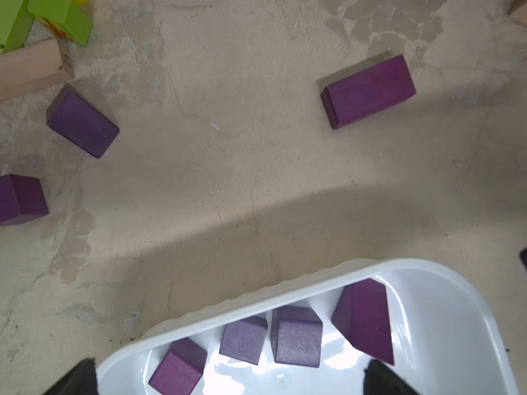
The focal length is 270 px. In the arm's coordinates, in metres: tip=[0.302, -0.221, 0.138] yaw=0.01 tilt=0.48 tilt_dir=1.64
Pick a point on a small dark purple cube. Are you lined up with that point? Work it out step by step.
Small dark purple cube: at (243, 338)
Spot straight below the gripper: (235, 313)
Offset right in the picture ≈ 0.006 m
Offset up in the picture ≈ -0.032 m
Picture right, in the arm's axes = (cos(yaw), sin(yaw)) = (cos(0.01), sin(0.01)) = (1.000, 0.010)
Picture up, in the arm's axes = (-sin(yaw), cos(yaw)) = (-0.010, 1.000)
Move = offset right × picture right + offset up × picture up = 0.006 × (1.000, 0.010) + (-0.032) × (-0.010, 1.000) = (0.006, -0.032) m
Goal = tip + move = (0.302, -0.221) + (0.006, -0.032) = (0.308, -0.253) m
Distance to move = √(0.006² + (-0.032)²) = 0.033 m
Lined up (within 0.02 m)? 0.033 ≥ 0.02, so no
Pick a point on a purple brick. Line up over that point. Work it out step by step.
Purple brick: at (376, 88)
Spot straight below the gripper: (235, 313)
Offset right in the picture ≈ 0.102 m
Offset up in the picture ≈ 0.138 m
Picture right, in the arm's axes = (cos(yaw), sin(yaw)) = (cos(0.01), sin(0.01)) = (1.000, 0.010)
Picture up, in the arm's axes = (-sin(yaw), cos(yaw)) = (-0.010, 1.000)
Move = offset right × picture right + offset up × picture up = 0.102 × (1.000, 0.010) + 0.138 × (-0.010, 1.000) = (0.101, 0.139) m
Goal = tip + move = (0.302, -0.221) + (0.101, 0.139) = (0.403, -0.082) m
Distance to move = √(0.101² + 0.139²) = 0.172 m
Lined up before moving (within 0.02 m)? 0.172 ≥ 0.02, so no
